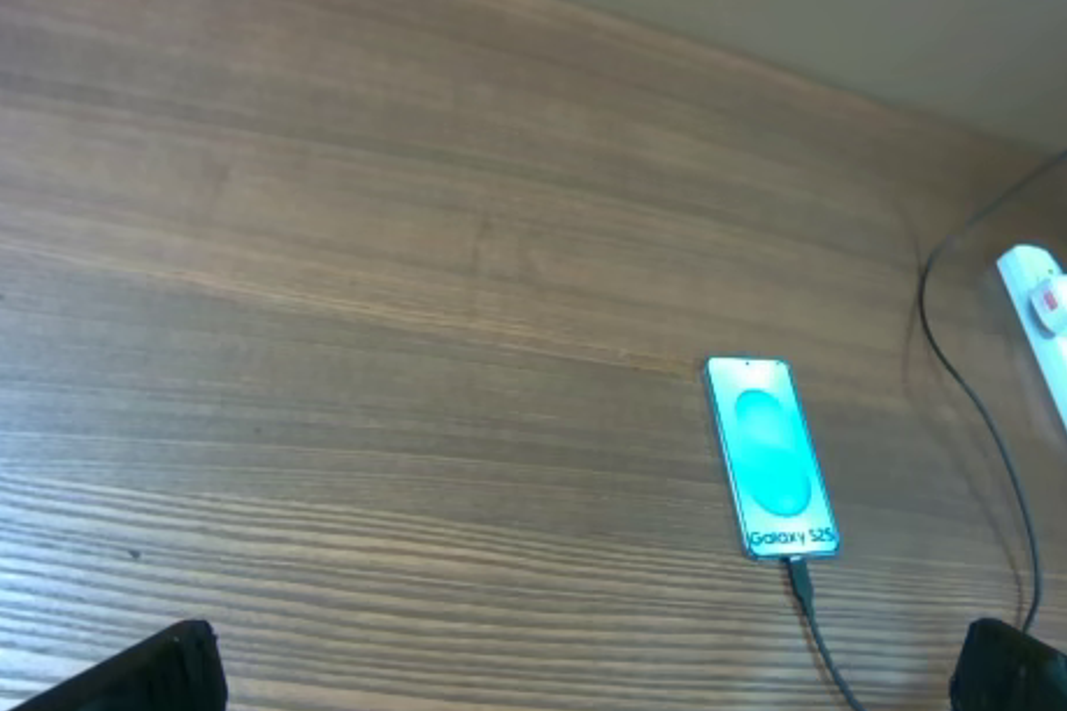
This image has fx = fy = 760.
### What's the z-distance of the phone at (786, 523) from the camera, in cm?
approx. 48.6 cm

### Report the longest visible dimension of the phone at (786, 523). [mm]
approx. 142 mm

